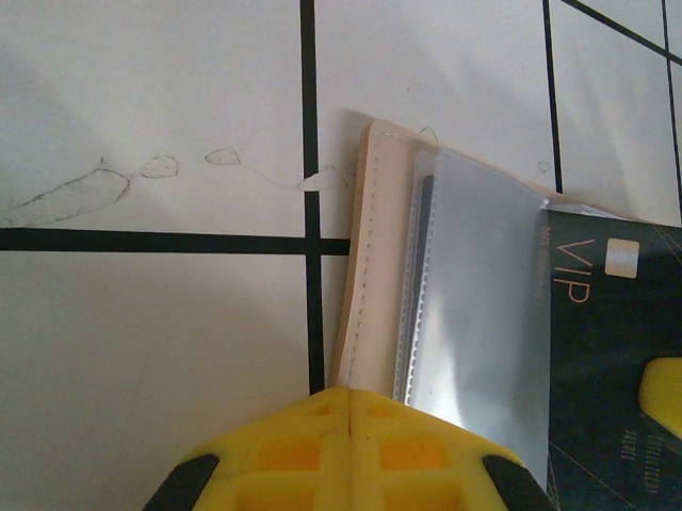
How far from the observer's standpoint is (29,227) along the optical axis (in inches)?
2.78

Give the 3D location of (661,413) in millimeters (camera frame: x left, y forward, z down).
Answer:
(-85, 110, 41)

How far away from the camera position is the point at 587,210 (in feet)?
0.499

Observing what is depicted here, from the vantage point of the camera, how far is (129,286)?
78 millimetres

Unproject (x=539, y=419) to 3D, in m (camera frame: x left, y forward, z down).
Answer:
(-0.055, 0.115, 0.045)

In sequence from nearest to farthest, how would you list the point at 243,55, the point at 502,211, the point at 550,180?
the point at 243,55 → the point at 502,211 → the point at 550,180

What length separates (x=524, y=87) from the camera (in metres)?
0.144

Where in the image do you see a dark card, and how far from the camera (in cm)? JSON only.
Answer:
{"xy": [609, 351], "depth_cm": 11.6}

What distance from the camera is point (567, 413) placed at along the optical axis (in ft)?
0.383

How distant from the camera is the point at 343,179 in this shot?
0.339ft

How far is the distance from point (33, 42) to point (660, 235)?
152 mm

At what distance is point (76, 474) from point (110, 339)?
0.076ft

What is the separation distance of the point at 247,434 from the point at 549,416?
8.9 centimetres

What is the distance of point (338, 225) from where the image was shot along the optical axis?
0.334 ft

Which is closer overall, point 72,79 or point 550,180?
point 72,79

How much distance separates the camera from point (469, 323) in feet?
0.347

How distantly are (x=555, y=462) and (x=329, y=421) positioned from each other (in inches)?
3.07

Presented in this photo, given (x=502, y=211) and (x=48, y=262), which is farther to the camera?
(x=502, y=211)
